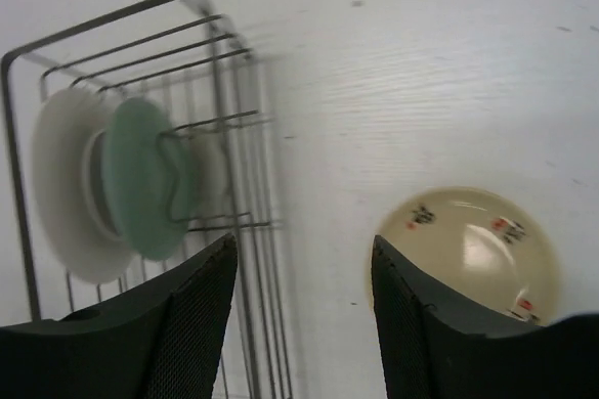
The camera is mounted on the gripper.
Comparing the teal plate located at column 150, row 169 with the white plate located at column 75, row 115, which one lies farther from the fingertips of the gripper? The white plate.
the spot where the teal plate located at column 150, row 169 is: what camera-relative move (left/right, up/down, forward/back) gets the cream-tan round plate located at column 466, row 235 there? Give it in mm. 271 millimeters to the left; 57 millimeters up; 2 millimeters forward.
